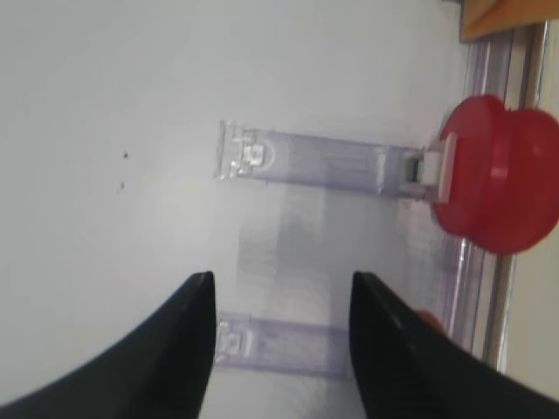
The depth of the tomato slices located at (498,187) is 8.7 inches.
The depth of the surface at (285,267) is 11.6 inches.
Measured from the camera, the surface at (60,183) is 11.6 inches away.
Seen from the camera, the surface at (89,25) lies at a depth of 11.7 inches.
